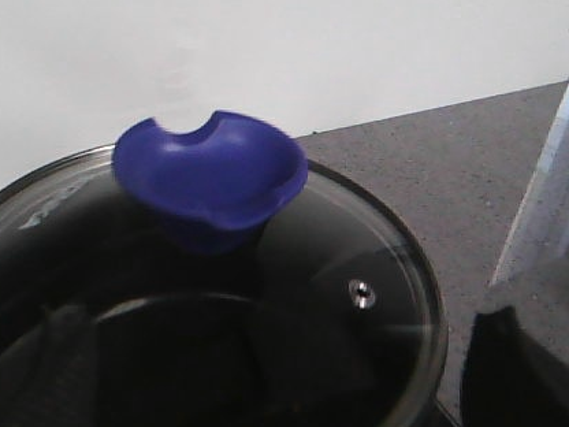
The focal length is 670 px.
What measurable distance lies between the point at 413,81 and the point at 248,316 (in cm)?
44.4

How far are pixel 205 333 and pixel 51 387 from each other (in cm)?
13.1

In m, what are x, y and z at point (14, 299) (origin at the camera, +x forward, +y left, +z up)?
(0.223, 0.087, -0.027)

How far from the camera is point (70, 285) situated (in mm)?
231

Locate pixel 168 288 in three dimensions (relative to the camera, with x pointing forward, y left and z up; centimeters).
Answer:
(23.0, 3.9, -2.5)

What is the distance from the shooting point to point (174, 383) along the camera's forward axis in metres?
0.202

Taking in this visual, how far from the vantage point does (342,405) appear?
7.80 inches

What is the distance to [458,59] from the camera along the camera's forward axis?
0.631 m

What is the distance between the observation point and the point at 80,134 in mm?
485

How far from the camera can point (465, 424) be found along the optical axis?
0.109m

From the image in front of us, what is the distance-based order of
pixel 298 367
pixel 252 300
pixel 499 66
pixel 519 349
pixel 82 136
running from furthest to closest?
pixel 499 66 > pixel 82 136 > pixel 252 300 > pixel 298 367 > pixel 519 349

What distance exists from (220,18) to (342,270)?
0.300 metres

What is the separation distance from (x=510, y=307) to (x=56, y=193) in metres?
0.296

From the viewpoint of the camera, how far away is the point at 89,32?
1.455 ft

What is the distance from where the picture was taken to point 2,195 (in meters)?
0.258

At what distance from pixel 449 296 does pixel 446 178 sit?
141mm

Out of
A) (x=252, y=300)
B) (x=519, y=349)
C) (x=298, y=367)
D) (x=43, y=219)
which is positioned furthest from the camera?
(x=43, y=219)

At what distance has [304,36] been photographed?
531mm

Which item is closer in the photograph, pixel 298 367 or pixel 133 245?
pixel 298 367

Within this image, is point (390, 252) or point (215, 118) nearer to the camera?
point (215, 118)

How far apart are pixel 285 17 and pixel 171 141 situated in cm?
31.8

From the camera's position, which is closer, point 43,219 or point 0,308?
point 0,308

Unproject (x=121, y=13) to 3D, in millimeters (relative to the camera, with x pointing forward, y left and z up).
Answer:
(447, 110, 135)
